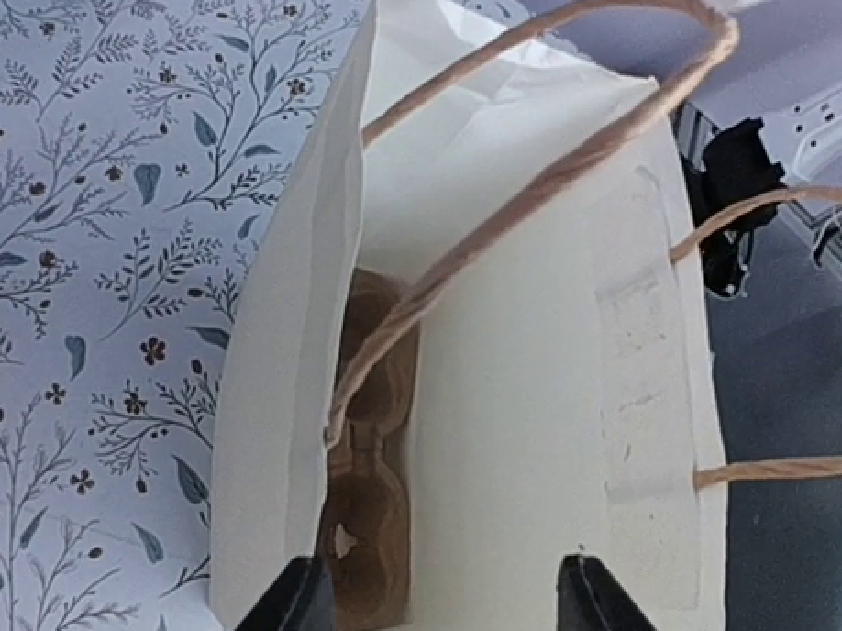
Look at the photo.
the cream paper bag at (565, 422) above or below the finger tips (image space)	above
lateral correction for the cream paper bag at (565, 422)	right
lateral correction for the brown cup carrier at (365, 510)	left
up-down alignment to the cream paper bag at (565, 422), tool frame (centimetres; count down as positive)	6.8
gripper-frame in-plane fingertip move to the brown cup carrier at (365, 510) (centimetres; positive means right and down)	[-4.7, 18.9]
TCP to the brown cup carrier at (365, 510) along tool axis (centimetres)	18.8
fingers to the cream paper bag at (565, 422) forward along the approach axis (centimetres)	12.4
